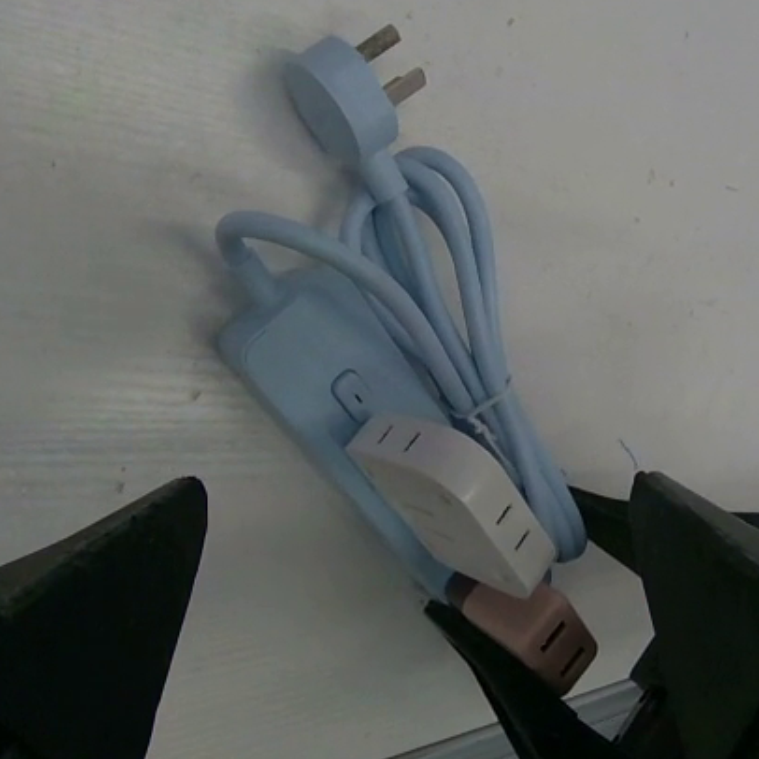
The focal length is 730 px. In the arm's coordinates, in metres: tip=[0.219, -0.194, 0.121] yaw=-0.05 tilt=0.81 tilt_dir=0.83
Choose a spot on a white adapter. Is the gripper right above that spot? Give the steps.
White adapter: pixel (440, 481)
Going straight down, the gripper lands at: (265, 387)
Error right in the image ≈ 0.029 m
Error up in the image ≈ -0.018 m
Image right, in the arm's axes = (cos(yaw), sin(yaw)) = (cos(-0.05), sin(-0.05)) = (0.999, -0.050)
Image up, in the arm's axes = (-sin(yaw), cos(yaw)) = (0.050, 0.999)
Move = error right × image right + error up × image up = 0.029 × (0.999, -0.050) + (-0.018) × (0.050, 0.999) = (0.028, -0.019) m
Target = tip + move = (0.219, -0.194) + (0.028, -0.019) = (0.247, -0.213) m
Length of the move = √(0.028² + (-0.019)²) = 0.034 m
Lined up (within 0.02 m)? 0.034 ≥ 0.02, so no
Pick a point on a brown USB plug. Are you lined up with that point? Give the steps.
Brown USB plug: pixel (541, 627)
Going straight down, the gripper lands at: (265, 387)
Error right in the image ≈ 0.074 m
Error up in the image ≈ -0.084 m
Image right, in the arm's axes = (cos(yaw), sin(yaw)) = (cos(-0.05), sin(-0.05)) = (0.999, -0.050)
Image up, in the arm's axes = (-sin(yaw), cos(yaw)) = (0.050, 0.999)
Move = error right × image right + error up × image up = 0.074 × (0.999, -0.050) + (-0.084) × (0.050, 0.999) = (0.070, -0.088) m
Target = tip + move = (0.219, -0.194) + (0.070, -0.088) = (0.289, -0.282) m
Length of the move = √(0.070² + (-0.088)²) = 0.112 m
Lined up (within 0.02 m)? 0.112 ≥ 0.02, so no
